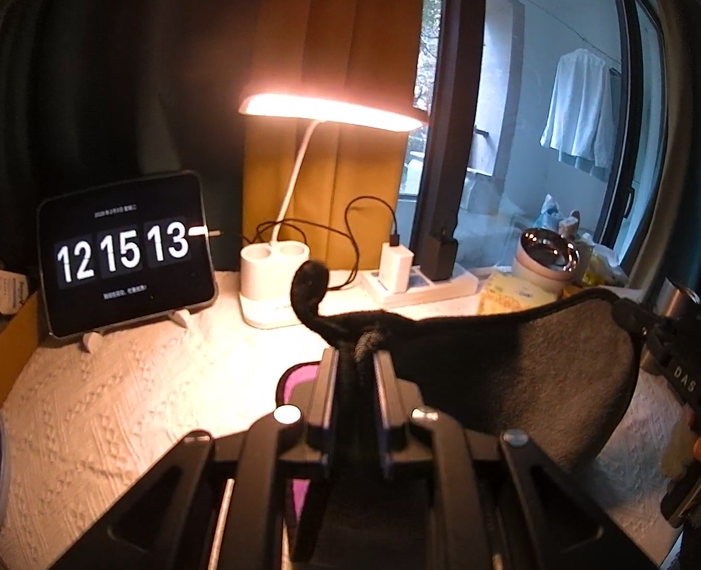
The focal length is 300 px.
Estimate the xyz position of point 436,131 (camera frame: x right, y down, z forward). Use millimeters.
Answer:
(171, -307, 518)

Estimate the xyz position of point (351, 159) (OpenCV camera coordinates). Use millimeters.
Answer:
(1, -172, 380)

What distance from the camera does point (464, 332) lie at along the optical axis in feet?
0.488

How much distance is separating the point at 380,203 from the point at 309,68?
0.215 meters

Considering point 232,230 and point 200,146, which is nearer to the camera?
point 200,146

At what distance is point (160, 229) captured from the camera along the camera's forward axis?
31.7 cm

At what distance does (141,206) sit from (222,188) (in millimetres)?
122

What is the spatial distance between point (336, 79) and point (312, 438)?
14.85 inches

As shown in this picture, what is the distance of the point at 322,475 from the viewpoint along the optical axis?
0.215 ft

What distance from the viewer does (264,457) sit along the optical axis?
6.1 centimetres

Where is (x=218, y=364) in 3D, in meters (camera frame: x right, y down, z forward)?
(-0.140, 0.085, 0.285)

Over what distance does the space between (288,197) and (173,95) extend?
0.694ft

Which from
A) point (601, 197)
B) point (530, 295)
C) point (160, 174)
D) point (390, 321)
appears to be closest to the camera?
point (390, 321)

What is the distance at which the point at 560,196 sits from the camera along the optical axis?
70.24 inches

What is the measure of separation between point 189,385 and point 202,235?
7.63 inches

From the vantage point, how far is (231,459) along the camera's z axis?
65 millimetres

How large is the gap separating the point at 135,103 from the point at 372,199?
359 millimetres

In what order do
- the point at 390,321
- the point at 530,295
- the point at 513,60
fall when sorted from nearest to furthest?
the point at 390,321
the point at 530,295
the point at 513,60

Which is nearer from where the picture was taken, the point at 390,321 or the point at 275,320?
the point at 390,321

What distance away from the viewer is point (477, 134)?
6.730ft

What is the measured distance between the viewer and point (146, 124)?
10.31 inches

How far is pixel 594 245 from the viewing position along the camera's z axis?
452 millimetres

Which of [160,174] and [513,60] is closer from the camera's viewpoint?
[160,174]
